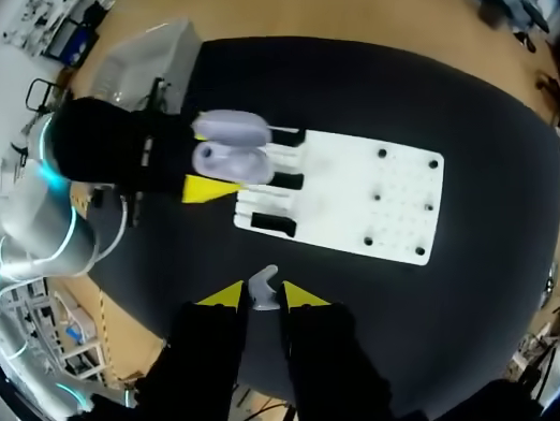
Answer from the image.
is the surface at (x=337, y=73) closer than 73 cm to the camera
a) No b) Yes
b

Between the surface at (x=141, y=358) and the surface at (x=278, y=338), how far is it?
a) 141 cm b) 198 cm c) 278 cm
b

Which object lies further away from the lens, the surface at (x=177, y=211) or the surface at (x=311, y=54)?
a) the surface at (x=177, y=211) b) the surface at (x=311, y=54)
a

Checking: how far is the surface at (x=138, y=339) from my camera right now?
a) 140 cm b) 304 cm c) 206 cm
a

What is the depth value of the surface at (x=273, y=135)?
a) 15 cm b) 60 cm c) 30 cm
c

